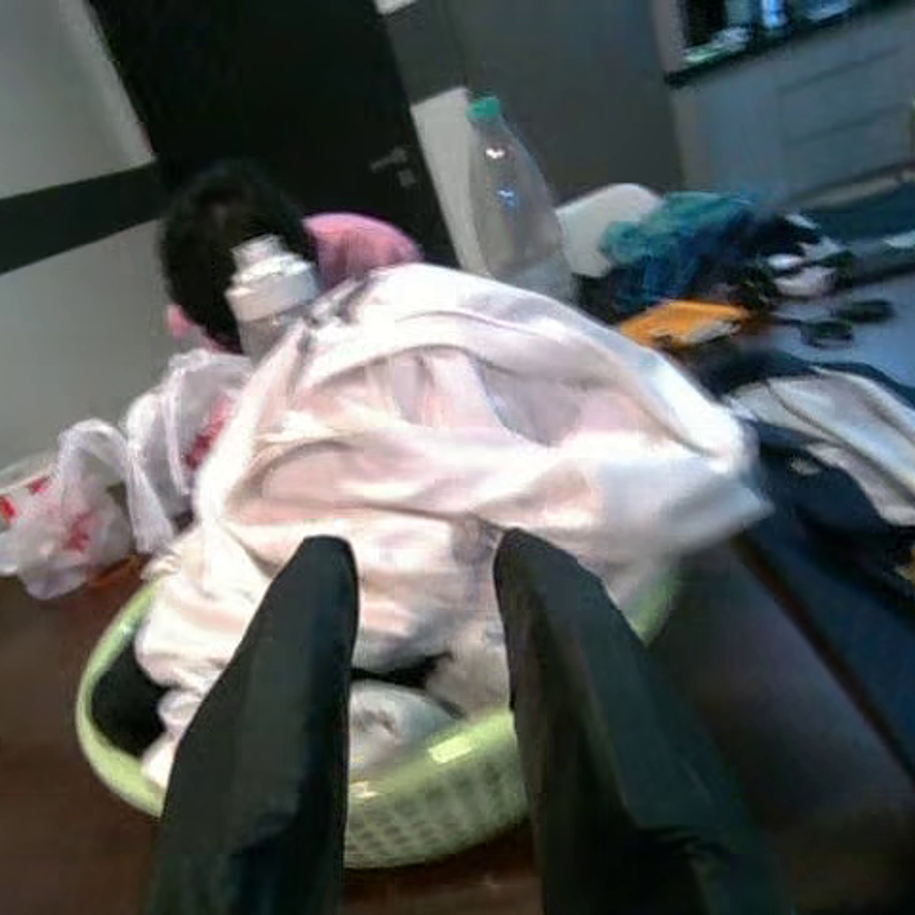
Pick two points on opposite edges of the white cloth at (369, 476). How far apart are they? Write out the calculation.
Physical size ≈ 23.5 cm
Endpoints: (188, 533), (684, 378)
Apparent size = √((684 − 188)² + (533 − 378)²) = 520 px
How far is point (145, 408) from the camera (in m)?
0.801
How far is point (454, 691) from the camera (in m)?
0.281
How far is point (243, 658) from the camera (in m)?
0.077
